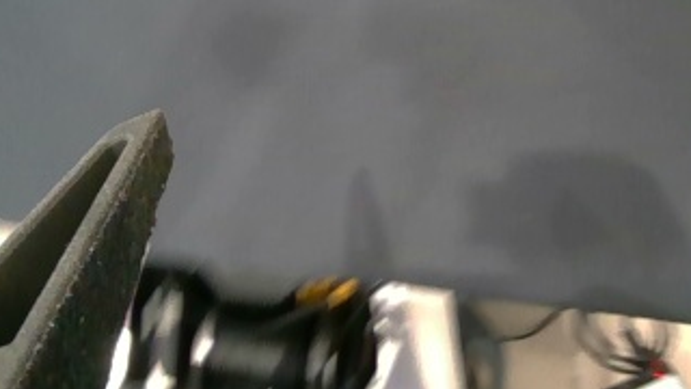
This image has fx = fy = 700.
Need depth of the spot at (80, 236) from the camera. 96 mm.
How far away does the spot at (22, 301) sit from the point where this was shot? 90 mm.
Give the depth of the spot at (495, 245) relative to the camera. 254 mm.
Which is closer: the spot at (629, 212), the spot at (193, 9)? The spot at (629, 212).
Need depth of the spot at (486, 154) from the camera. 253 mm.
